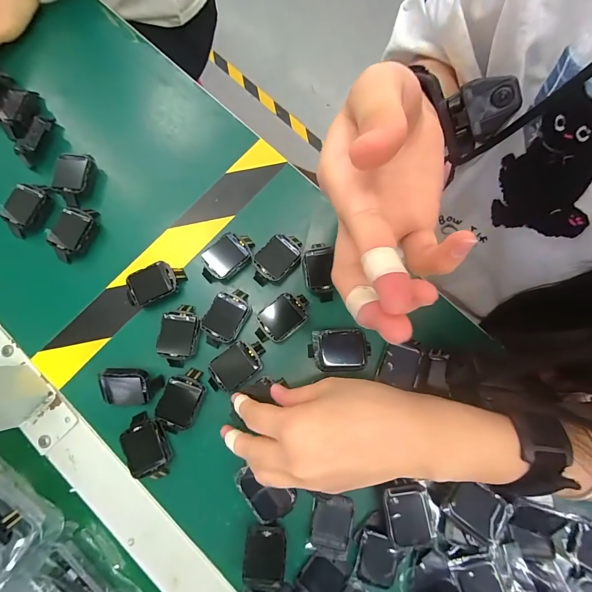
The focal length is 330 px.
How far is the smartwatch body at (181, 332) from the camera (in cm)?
28.9
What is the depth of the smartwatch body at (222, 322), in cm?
29.2
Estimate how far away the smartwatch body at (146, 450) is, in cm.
26.9
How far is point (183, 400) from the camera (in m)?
0.27
